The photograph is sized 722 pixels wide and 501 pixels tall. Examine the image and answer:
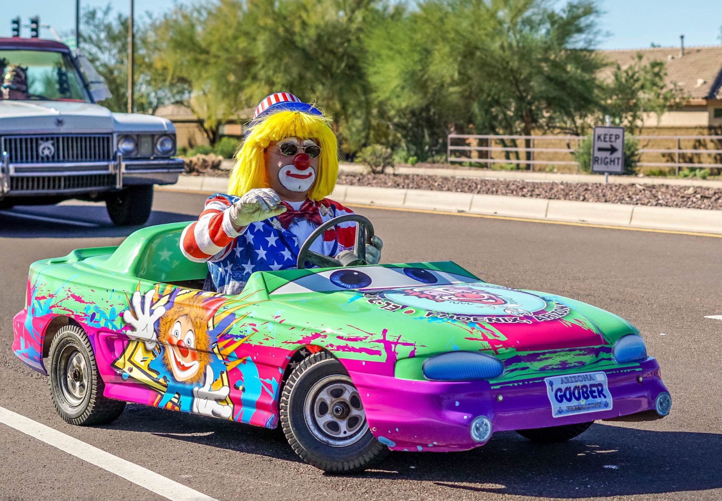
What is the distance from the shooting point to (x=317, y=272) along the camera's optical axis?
166 inches

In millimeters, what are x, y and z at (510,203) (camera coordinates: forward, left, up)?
(15227, -2300, 719)

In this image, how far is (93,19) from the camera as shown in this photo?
176 feet

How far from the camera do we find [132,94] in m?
33.2

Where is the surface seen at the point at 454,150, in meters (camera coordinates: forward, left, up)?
(37.00, -3.51, 3.76)

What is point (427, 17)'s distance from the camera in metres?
33.3

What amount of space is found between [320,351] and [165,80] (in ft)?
152

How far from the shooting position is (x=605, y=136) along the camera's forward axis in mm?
18266

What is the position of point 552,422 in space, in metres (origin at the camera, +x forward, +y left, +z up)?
(3.60, -0.70, -0.63)

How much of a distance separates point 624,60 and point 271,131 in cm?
5158

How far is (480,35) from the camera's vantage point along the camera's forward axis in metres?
32.3

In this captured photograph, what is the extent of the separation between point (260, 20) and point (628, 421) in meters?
33.3

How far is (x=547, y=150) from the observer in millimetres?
29219

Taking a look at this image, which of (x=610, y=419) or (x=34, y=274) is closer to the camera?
(x=610, y=419)

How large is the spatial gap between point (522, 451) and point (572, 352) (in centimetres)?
69

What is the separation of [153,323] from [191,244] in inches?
15.3

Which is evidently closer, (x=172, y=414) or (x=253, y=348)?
(x=253, y=348)

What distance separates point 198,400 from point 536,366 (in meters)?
1.48

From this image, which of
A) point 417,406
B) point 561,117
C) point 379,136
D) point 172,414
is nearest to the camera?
point 417,406

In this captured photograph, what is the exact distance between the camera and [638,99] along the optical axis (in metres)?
34.9

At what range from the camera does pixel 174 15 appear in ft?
140

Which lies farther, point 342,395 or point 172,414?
point 172,414

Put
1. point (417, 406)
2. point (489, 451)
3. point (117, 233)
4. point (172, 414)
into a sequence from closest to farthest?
1. point (417, 406)
2. point (489, 451)
3. point (172, 414)
4. point (117, 233)
